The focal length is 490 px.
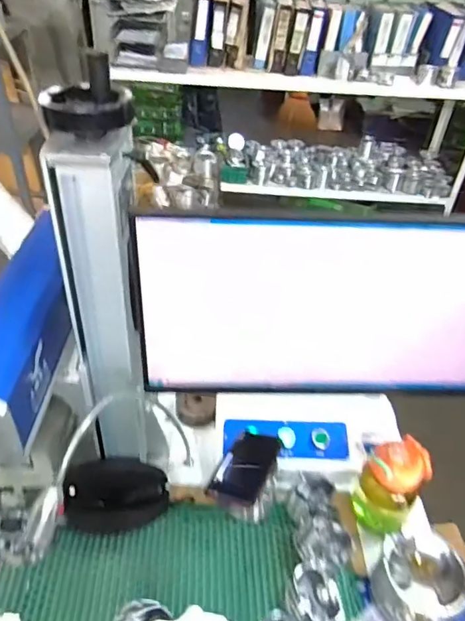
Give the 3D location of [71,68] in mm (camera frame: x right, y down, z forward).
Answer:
(-747, -1121, 2235)

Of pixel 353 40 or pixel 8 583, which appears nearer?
pixel 8 583

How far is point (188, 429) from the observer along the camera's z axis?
0.947 meters

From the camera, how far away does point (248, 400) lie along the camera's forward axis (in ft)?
3.019

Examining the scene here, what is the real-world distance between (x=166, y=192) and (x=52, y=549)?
163.4cm

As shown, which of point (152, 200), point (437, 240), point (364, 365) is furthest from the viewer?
point (152, 200)

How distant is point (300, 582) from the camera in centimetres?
68.3

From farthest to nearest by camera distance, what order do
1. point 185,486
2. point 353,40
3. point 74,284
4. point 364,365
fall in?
point 353,40 > point 185,486 > point 364,365 > point 74,284

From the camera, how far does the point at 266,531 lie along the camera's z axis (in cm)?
77.0

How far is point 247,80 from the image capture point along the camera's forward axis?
270.9 cm

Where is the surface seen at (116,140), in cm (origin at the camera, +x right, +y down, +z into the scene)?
(-12.4, -18.0, 51.6)

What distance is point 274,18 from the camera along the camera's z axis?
8.265ft

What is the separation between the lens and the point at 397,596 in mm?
660

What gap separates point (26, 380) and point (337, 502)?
0.542 meters

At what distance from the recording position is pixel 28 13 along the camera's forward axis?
233.7cm

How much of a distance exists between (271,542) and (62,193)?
588 millimetres

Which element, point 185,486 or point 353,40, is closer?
point 185,486

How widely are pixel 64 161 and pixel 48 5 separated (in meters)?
2.338

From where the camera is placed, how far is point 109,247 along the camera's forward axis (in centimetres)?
54.8

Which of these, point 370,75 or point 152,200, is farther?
point 370,75

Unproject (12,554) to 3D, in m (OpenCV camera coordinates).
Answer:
(-0.311, 0.344, 0.694)

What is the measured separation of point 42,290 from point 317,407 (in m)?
0.538

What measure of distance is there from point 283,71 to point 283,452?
7.839 ft
